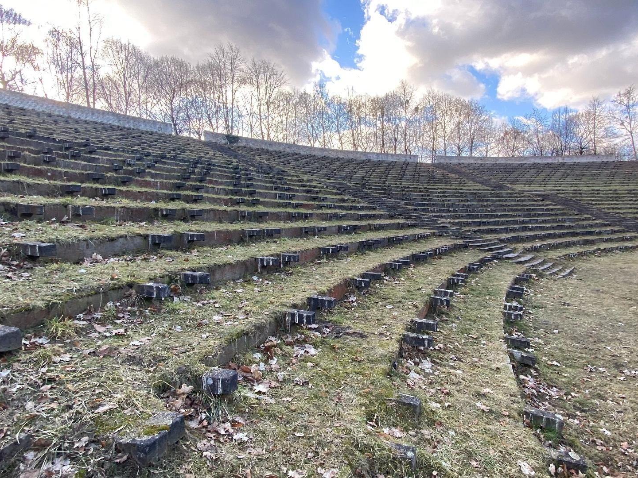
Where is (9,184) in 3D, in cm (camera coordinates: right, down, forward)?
(-422, -75, 532)

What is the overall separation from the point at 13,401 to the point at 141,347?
2.65 ft

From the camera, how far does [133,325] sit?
3.23 m

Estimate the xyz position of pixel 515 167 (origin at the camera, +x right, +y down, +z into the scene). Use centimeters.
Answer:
(1870, -683, 3168)

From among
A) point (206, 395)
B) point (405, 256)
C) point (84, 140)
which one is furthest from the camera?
point (84, 140)

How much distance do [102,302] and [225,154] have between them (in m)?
16.7

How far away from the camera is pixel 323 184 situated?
53.0ft

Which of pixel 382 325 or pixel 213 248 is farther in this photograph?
pixel 213 248

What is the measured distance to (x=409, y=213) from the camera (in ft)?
44.5

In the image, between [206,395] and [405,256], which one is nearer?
[206,395]

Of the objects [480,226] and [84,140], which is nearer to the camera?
[84,140]

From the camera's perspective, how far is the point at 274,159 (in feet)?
71.3

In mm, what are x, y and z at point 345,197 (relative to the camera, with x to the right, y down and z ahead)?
(1128, -1679, 14059)

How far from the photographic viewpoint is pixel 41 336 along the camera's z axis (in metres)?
2.77

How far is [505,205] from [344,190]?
347 inches

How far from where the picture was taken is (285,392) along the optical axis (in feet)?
8.97

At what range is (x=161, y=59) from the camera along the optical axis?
38.1 m

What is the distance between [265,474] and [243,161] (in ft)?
56.3

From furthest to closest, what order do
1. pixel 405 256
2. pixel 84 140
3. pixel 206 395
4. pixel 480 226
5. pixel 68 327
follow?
pixel 480 226 → pixel 84 140 → pixel 405 256 → pixel 68 327 → pixel 206 395

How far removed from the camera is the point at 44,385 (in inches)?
90.0

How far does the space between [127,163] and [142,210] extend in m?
3.97

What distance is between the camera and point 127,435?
201 cm

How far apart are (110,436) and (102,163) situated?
324 inches
